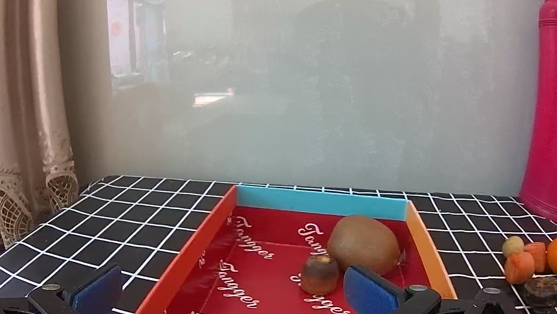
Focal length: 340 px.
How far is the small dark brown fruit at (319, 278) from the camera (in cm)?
26.7
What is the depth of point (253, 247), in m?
0.33
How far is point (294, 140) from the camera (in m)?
0.51
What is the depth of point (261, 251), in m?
0.32
